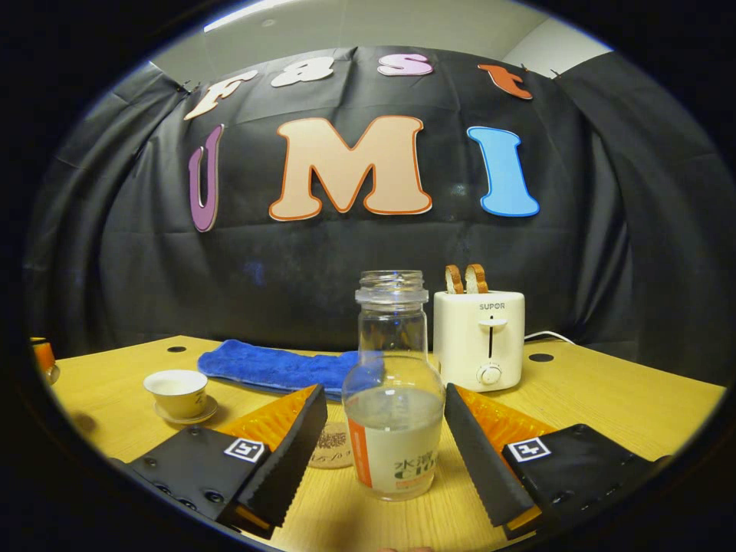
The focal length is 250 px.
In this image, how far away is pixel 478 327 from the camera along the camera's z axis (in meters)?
0.310

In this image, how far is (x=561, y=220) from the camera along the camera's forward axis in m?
0.486

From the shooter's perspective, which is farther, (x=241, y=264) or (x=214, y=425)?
(x=241, y=264)

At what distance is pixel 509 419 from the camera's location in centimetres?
8.4

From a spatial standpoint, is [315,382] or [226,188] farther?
[226,188]

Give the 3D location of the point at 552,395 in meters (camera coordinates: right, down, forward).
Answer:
(0.274, 0.205, 0.251)

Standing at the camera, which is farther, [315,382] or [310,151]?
[310,151]

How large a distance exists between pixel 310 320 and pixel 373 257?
232mm

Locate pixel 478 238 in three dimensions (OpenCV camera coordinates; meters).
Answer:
(0.258, -0.103, 0.526)

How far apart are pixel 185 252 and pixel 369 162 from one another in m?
0.583

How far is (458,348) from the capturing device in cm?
32.4

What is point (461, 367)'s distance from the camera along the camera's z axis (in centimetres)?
31.8

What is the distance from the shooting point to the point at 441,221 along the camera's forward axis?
53.3 centimetres

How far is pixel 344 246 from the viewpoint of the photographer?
1.819ft

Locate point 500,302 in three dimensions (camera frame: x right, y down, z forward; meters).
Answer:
(0.183, 0.041, 0.303)

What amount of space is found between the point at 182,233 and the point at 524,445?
0.819 metres

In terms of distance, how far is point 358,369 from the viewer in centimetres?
13.3

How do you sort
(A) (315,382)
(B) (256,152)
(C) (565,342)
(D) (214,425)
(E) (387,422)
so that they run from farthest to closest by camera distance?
(B) (256,152)
(C) (565,342)
(A) (315,382)
(D) (214,425)
(E) (387,422)

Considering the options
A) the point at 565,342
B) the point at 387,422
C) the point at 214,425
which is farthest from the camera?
the point at 565,342

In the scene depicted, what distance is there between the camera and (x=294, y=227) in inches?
22.06

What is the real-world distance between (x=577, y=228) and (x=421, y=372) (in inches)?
26.73

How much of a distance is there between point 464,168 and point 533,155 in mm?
244

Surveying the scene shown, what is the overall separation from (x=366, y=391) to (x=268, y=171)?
63.2 cm
